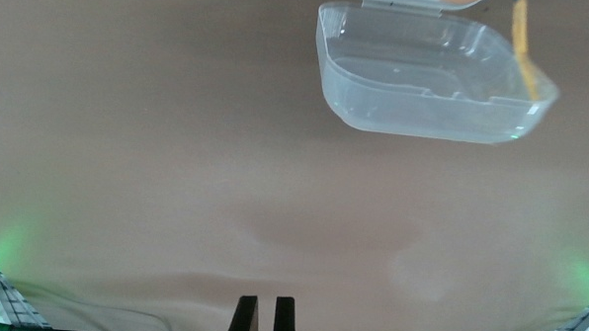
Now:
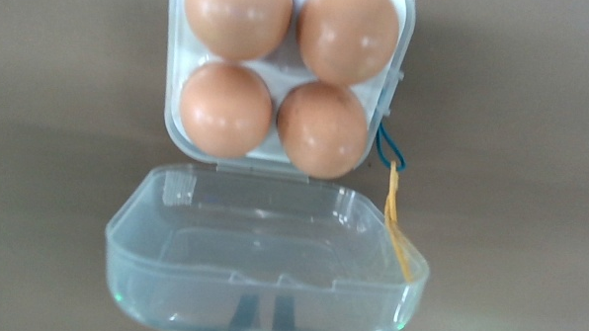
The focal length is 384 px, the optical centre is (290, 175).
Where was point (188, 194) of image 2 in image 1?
[339, 28]
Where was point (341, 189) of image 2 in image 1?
[470, 23]
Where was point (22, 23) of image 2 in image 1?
out of view
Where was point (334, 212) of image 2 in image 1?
[460, 45]
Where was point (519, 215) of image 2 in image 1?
out of view
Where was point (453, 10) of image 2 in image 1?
out of view
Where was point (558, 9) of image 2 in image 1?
out of view
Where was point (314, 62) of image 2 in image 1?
out of view
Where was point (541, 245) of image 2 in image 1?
out of view
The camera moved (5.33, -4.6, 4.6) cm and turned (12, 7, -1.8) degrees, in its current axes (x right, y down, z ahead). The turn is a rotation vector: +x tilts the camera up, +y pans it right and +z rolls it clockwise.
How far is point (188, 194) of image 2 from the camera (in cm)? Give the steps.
Match in image 1: (339, 28)
Lens distortion: small
With the camera's turn undone = (339, 28) rotated by (-12, -7, 1.8) degrees = (293, 116)
Parallax in x = 293 - 188 = 105 px
Pixels from centre = 293 - 290 = 3 px
Depth = (focal length * move right - pixels from centre * move ahead) / parallax = (384 * 5.33 - 3 * 4.6) / 105 = (2046.72 - 13.8) / 105 = 2032.92 / 105 = 19.4 cm
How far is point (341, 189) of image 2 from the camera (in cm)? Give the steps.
Match in image 1: (470, 23)
Lens distortion: small
With the camera's turn undone = (470, 23) rotated by (-12, -7, 1.8) degrees = (411, 119)
Parallax in x = 411 - 341 = 70 px
Pixels from centre = 411 - 290 = 121 px
Depth = (focal length * move right - pixels from centre * move ahead) / parallax = (384 * 5.33 - 121 * 4.6) / 70 = (2046.72 - 556.6) / 70 = 1490.12 / 70 = 21.3 cm
